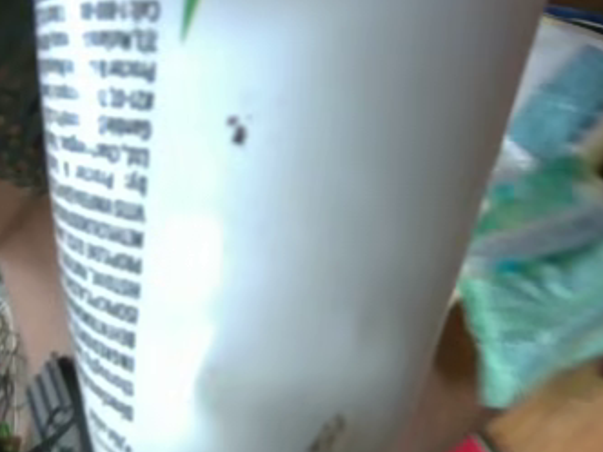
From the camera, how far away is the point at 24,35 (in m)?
0.495

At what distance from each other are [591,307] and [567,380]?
0.155 feet

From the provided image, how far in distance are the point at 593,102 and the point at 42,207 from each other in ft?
2.350

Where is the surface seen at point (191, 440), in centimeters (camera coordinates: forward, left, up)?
(6.5, 1.3, -2.4)

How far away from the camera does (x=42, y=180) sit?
0.583 m

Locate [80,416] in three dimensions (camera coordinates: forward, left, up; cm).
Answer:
(52.3, 20.8, -18.0)

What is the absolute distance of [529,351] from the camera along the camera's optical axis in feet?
0.934

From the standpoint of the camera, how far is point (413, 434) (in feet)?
1.193

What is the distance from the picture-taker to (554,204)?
0.292m

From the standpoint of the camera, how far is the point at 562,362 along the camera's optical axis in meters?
0.293

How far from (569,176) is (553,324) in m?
0.071

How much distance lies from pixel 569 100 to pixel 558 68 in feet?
0.067

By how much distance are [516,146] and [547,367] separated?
0.125 m

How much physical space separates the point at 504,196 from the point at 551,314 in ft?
0.205

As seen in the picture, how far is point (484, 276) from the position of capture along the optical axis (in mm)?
315

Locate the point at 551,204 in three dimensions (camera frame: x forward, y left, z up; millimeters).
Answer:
(293, -114, 9)

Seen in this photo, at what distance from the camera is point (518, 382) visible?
11.44 inches

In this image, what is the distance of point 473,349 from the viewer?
36.4 cm
